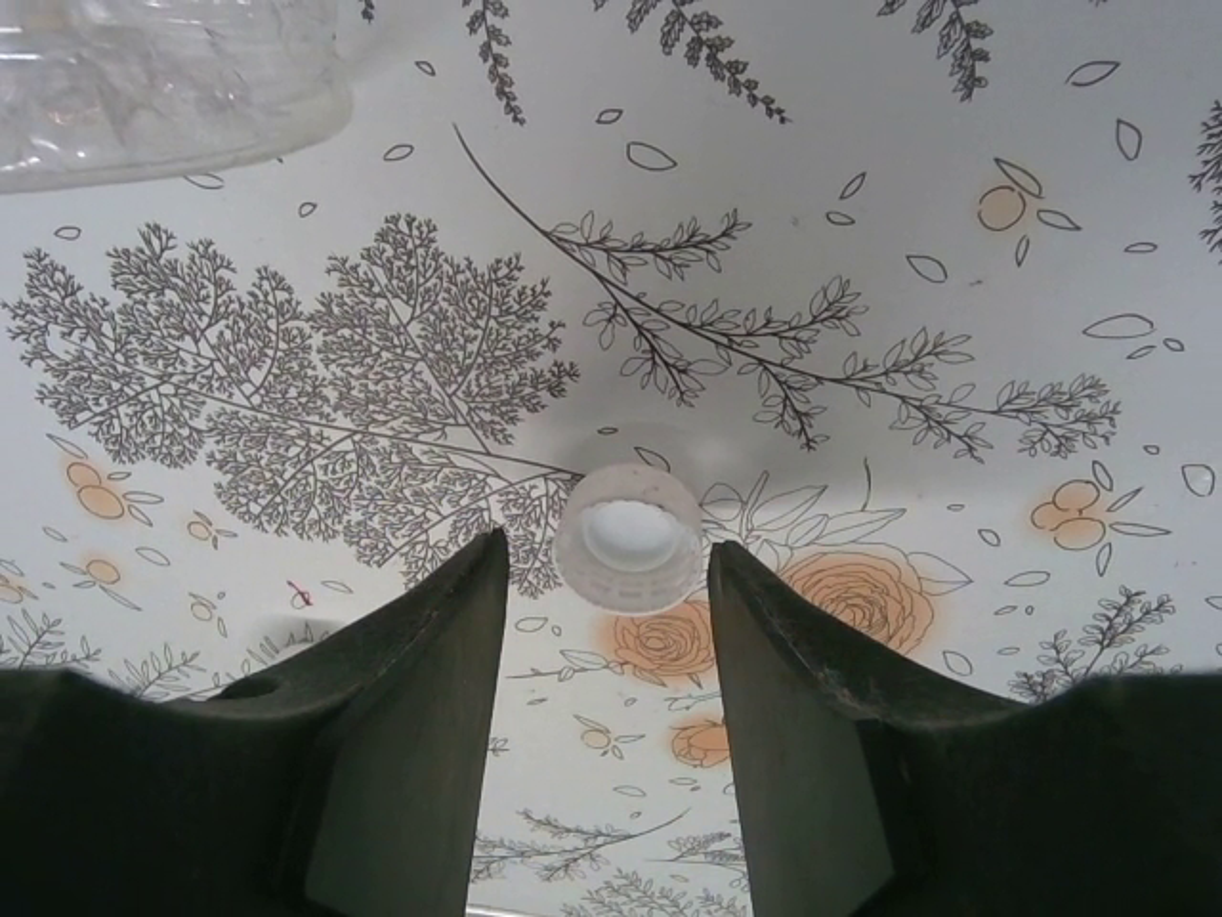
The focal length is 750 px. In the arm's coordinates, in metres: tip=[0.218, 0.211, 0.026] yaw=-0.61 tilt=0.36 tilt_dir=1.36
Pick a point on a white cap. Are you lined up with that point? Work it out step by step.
White cap: at (629, 537)
Going straight down, the gripper lands at: (607, 548)
Gap right in the image ≈ 0.004 m
Gap up in the image ≈ 0.001 m
Image right, in the arm's axes = (cos(yaw), sin(yaw)) = (cos(-0.61), sin(-0.61)) = (0.820, -0.573)
Image up, in the arm's axes = (-sin(yaw), cos(yaw)) = (0.573, 0.820)
Move = gap right * image right + gap up * image up = 0.004 * (0.820, -0.573) + 0.001 * (0.573, 0.820) = (0.004, -0.001) m
Goal = tip + move = (0.218, 0.211) + (0.004, -0.001) = (0.222, 0.210) m
Length of the move = sqrt(0.004^2 + (-0.001)^2) = 0.004 m
Lined up (within 0.02 m)? 0.004 < 0.02, so yes
